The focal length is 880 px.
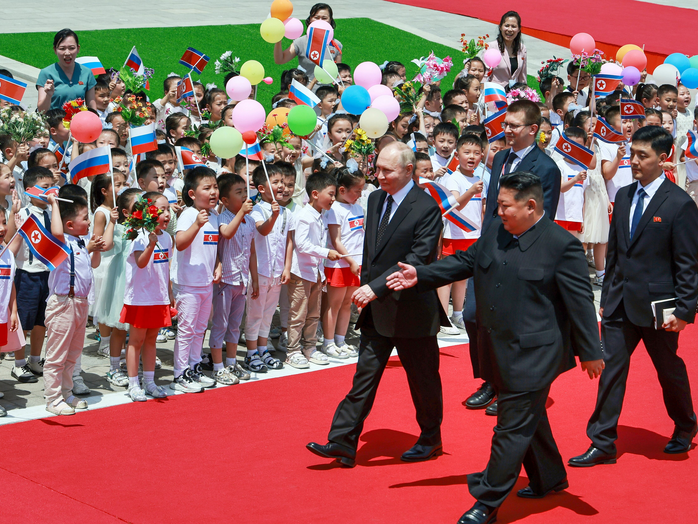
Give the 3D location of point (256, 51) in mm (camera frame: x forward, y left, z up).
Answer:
(20754, 2182, 4988)

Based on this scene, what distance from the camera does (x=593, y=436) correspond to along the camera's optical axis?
6197mm

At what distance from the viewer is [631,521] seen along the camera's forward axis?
5.28 m

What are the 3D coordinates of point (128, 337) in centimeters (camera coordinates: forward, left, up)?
(824, 207, -71)

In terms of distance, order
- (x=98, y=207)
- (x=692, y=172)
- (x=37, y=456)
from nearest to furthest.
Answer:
(x=37, y=456) → (x=98, y=207) → (x=692, y=172)

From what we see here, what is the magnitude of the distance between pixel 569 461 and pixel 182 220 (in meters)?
3.75

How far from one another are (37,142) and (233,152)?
2659 millimetres

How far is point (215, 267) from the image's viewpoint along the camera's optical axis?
799cm

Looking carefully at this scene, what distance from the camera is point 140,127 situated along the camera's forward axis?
28.0 ft

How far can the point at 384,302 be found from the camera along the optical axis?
6.03 metres

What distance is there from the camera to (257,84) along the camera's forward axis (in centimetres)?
1442

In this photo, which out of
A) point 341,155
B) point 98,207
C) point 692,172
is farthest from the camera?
point 692,172

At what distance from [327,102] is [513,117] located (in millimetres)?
4793

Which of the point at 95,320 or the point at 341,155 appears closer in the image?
the point at 95,320

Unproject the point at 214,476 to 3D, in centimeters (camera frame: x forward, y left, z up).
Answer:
(584, 89, -143)

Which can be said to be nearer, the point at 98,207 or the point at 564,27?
the point at 98,207

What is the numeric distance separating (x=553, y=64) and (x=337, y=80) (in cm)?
402

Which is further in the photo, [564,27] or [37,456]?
[564,27]

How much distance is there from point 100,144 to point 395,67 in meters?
5.50

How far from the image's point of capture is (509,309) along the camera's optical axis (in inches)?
206

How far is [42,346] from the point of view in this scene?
26.8ft

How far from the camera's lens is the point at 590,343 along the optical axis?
5.22 m

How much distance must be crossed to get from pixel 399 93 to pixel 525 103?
182 inches
